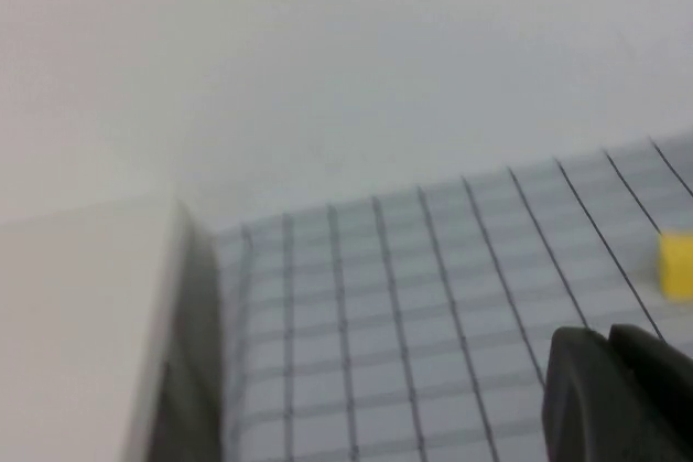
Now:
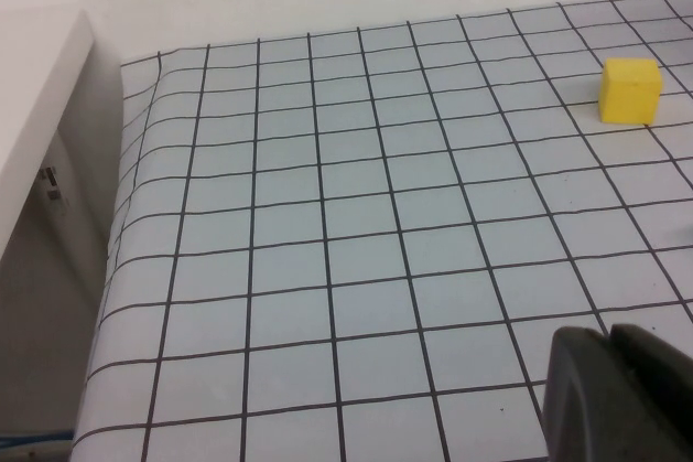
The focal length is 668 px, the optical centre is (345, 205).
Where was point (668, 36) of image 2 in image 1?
out of view
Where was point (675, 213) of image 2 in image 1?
out of view
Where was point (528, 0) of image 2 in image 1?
[579, 158]
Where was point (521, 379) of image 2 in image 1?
out of view
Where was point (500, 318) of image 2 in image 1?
out of view
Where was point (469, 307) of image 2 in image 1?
out of view
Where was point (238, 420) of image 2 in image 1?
out of view
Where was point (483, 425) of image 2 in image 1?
out of view
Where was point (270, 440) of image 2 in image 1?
out of view
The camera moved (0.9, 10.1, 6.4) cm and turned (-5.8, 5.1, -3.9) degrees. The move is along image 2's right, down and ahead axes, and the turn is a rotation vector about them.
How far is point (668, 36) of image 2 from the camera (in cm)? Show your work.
In image 1: out of view, so can't triangulate
Estimated depth ≈ 65.6 cm
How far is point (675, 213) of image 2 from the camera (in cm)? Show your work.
In image 1: out of view, so can't triangulate
Estimated depth ≈ 46.3 cm
